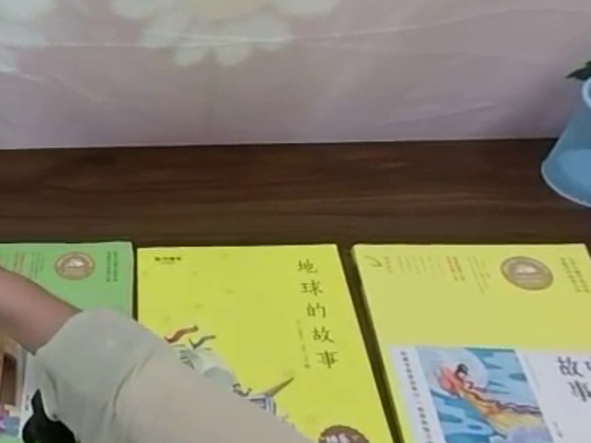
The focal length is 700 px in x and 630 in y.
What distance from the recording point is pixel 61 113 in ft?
2.119

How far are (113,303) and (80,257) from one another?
0.188 feet

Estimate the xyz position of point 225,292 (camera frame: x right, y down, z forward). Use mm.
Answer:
(-55, 64, 593)

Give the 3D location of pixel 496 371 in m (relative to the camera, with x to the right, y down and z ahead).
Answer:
(0.129, 0.115, 0.582)

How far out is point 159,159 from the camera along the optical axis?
73.2 centimetres

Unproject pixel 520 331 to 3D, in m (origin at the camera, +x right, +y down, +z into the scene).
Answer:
(0.148, 0.086, 0.599)

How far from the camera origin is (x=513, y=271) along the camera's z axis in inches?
25.58

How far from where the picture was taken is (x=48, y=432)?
421mm

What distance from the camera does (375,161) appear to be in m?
0.757

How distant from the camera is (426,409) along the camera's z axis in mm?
549

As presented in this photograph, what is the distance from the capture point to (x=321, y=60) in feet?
2.068

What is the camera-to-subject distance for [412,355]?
0.579m

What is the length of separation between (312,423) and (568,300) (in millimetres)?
222

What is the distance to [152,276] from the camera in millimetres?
594

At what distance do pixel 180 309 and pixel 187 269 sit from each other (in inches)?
1.68
